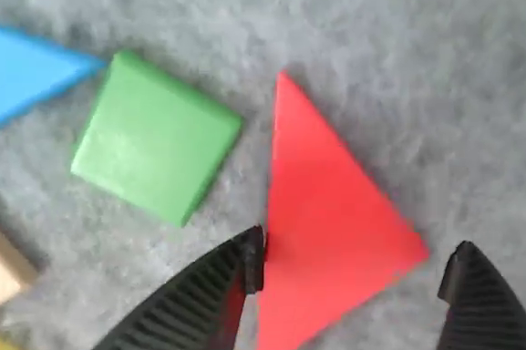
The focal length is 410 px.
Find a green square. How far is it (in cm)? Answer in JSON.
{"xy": [158, 138], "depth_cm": 10.8}
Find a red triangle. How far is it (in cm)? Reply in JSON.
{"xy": [342, 244], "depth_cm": 11.7}
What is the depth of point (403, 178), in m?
0.121
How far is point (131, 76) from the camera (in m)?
0.103
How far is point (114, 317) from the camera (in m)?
0.137
